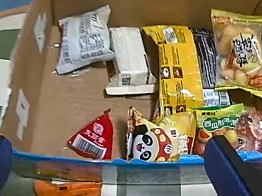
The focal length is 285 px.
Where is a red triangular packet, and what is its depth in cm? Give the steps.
Location: (91, 139)
Edge pixels: (75, 133), (113, 135)
Size in the image = √((113 − 75)² + (135 − 133)²) = 38 px
Physical size ≈ 4.4 cm
Depth = focal length × physical size / size in the image = 285 × 4.4 / 38 = 33.0 cm
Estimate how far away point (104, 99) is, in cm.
37.7
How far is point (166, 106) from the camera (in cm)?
35.7
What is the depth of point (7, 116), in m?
0.253
